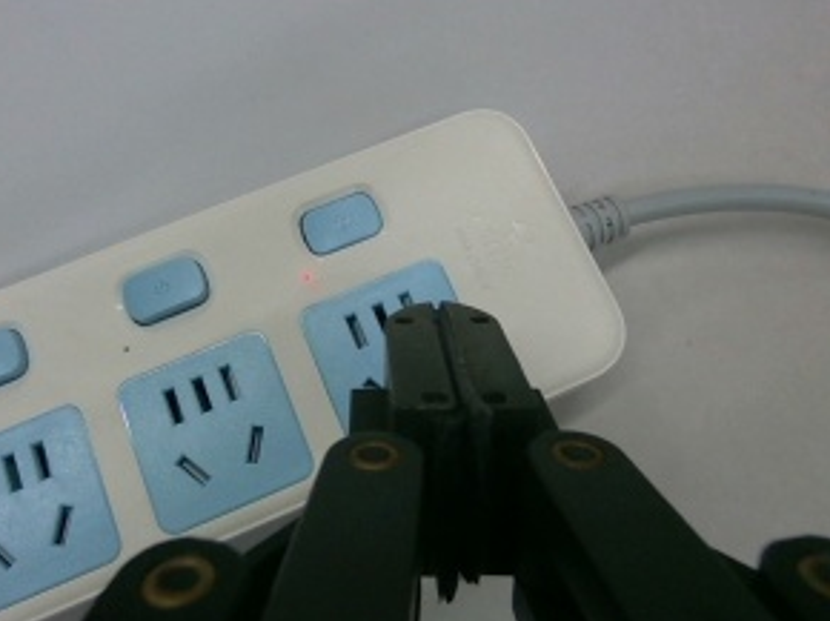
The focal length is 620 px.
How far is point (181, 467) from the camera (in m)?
0.13
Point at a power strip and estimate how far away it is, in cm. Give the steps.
Location: (101, 413)
Edge pixels: (157, 229), (273, 519)
Span in pixels = sqrt((273 - 157)**2 + (519 - 229)**2) = 312 px
True span ~ 7.0 cm
Depth = focal length * true span / span in pixels = 620 * 7.0 / 312 = 13.9 cm
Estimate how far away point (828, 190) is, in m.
0.16
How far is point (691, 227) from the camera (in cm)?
17.5
